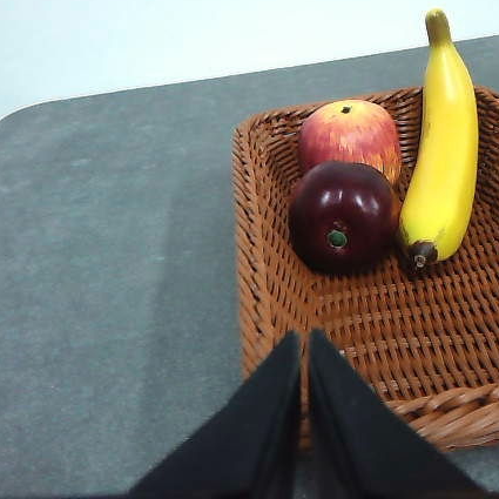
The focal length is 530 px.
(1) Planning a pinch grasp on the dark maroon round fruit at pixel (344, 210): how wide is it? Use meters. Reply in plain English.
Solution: Looks like 0.061 metres.
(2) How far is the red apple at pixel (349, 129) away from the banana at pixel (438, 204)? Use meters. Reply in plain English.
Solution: Approximately 0.078 metres.
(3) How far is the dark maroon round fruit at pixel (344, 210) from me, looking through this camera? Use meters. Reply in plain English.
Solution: Maybe 0.290 metres.
